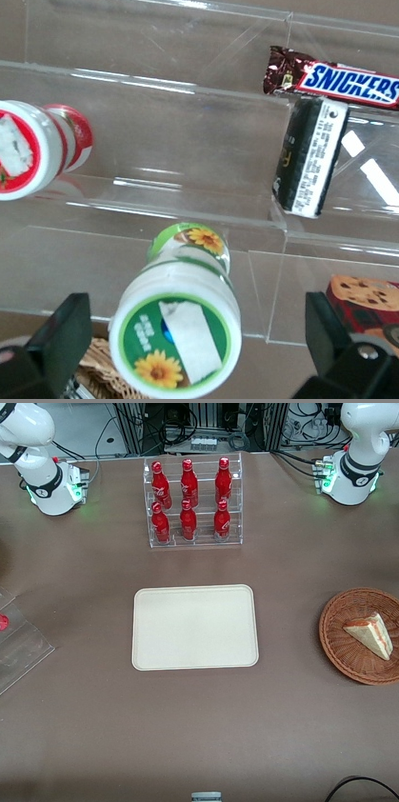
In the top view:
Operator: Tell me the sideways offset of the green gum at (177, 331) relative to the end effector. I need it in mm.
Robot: 8 millimeters to the left
